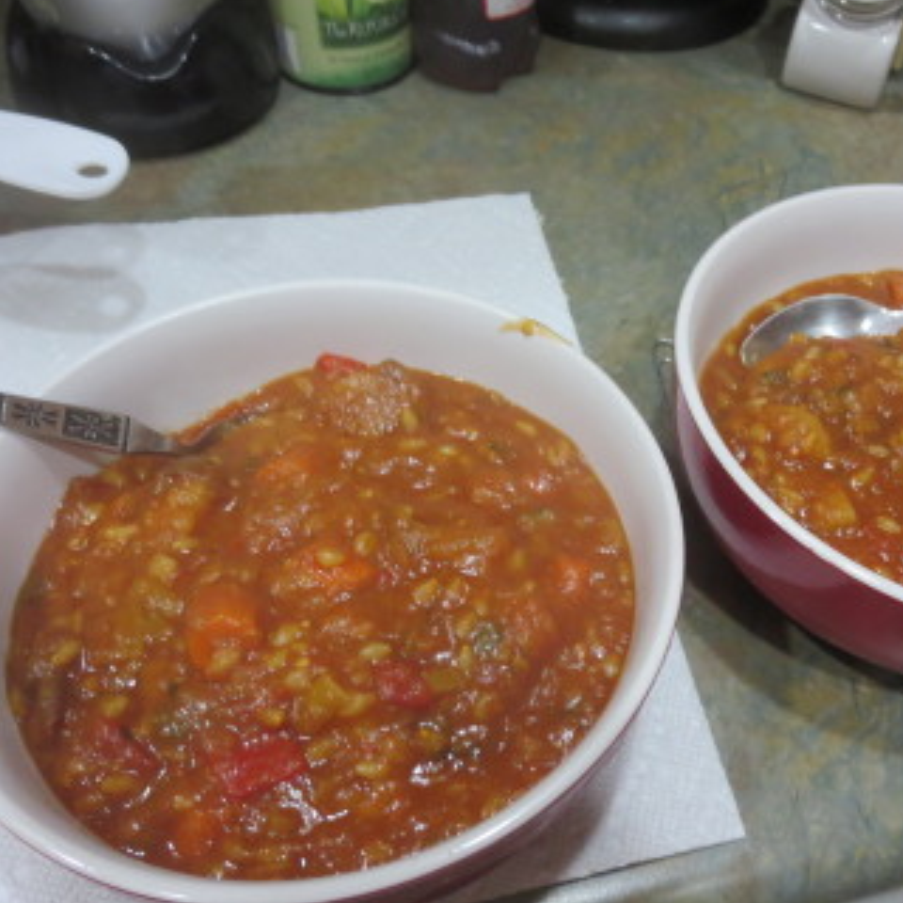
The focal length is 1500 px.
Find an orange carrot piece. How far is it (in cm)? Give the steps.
Position in the image: (221, 622)
Endpoints: (196, 664), (241, 588)
Size in pixels = √((241 − 196)² + (664 − 588)²) = 88 px
Real size ≈ 1.8 cm
Depth = focal length × real size ÷ size in pixels = 1500 × 1.8 ÷ 88 = 30.7 cm
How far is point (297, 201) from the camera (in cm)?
45.8
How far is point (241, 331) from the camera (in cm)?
34.6
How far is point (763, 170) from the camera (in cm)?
49.9
